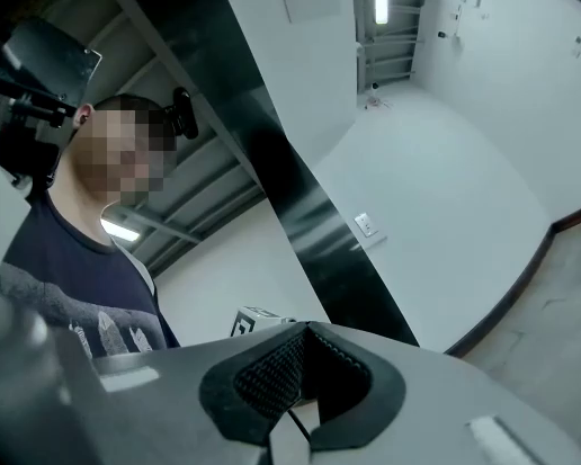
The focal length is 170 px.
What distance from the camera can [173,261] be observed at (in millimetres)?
2829

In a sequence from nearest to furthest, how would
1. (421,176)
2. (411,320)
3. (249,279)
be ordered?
(411,320)
(421,176)
(249,279)

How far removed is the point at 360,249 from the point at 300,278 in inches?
43.77

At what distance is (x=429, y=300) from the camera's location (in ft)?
3.533

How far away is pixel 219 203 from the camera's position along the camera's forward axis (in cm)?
248.1

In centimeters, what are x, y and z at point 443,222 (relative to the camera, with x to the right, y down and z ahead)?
(140.0, -10.9, 121.9)

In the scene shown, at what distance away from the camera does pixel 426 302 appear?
108.2cm

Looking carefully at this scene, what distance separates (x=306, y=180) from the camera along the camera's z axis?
1.398 meters

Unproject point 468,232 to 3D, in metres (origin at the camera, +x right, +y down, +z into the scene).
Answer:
(1.658, -0.019, 1.102)

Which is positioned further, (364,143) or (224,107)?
(364,143)

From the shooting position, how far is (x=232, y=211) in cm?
271.6

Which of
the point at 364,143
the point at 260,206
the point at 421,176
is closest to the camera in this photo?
the point at 421,176

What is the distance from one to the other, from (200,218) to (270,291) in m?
1.523

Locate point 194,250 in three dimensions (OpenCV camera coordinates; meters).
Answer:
(-1.644, 0.294, 2.748)

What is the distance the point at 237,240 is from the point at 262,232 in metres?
0.435

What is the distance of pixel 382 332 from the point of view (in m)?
0.878

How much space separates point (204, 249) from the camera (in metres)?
2.677

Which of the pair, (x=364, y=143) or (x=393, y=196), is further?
(x=364, y=143)

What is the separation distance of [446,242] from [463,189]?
0.670 m

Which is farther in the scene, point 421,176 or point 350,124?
point 350,124

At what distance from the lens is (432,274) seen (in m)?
1.129

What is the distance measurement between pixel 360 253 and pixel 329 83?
1601 millimetres

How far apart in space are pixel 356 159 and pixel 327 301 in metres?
1.487
